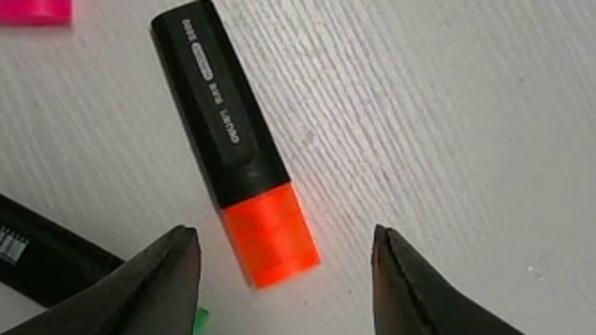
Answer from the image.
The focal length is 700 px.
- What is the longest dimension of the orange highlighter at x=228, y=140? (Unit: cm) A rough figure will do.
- approx. 10 cm
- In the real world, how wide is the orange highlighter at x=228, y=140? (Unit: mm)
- approx. 28 mm
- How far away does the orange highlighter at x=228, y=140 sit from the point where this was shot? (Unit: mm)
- approx. 249 mm
